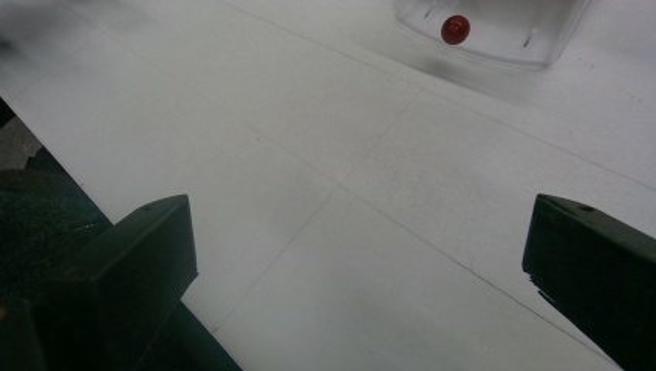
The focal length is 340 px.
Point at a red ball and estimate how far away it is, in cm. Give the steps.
Position in the image: (457, 27)
Edge pixels: (441, 30), (469, 30)
Apparent span = 469 - 441 = 28 px
Physical span ≈ 1.7 cm
Distance from the camera = focal length * physical span / apparent span = 340 * 1.7 / 28 = 20.6 cm
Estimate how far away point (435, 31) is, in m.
0.254
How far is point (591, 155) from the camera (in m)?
0.189
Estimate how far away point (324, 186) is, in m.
0.211
